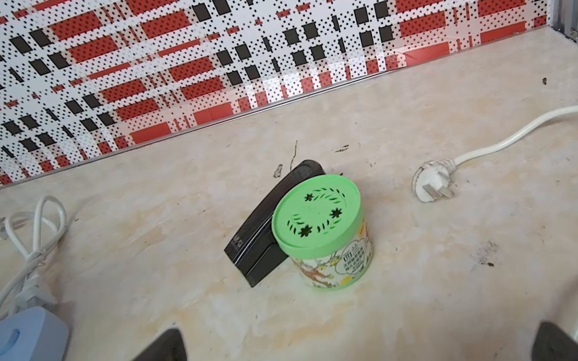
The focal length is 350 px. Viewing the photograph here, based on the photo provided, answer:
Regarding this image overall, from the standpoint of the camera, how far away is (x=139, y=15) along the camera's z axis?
1.726 feet

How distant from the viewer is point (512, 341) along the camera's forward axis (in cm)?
19.1

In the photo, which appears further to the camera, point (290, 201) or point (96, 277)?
point (96, 277)

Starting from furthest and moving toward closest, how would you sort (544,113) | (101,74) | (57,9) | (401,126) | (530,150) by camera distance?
(101,74), (57,9), (401,126), (544,113), (530,150)

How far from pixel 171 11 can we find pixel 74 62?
6.78 inches

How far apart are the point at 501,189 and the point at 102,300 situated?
36.3 centimetres

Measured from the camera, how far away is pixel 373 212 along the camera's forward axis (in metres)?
0.303

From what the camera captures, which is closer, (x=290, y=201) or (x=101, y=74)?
(x=290, y=201)

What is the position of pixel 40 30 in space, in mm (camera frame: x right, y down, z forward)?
(-339, -201, 551)

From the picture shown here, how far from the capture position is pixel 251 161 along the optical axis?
1.439 ft

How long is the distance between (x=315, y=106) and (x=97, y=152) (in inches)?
16.50

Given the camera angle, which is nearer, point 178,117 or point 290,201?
point 290,201

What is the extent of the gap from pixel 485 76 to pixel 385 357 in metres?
0.324

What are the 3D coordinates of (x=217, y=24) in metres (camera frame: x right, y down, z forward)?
(-0.099, -0.217, 0.526)

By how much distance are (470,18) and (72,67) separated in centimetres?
59.9

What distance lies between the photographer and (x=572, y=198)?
0.758ft

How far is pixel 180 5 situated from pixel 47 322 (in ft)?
1.261

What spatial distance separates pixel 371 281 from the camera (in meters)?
0.257

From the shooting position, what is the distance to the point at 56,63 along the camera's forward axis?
1.912 feet

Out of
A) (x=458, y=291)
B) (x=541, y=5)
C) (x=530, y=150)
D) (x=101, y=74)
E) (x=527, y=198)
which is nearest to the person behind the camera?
(x=458, y=291)

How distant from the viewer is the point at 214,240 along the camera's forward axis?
36.1cm

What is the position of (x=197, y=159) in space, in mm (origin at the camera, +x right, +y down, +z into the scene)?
(-114, -29, 492)

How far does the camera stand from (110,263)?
401mm
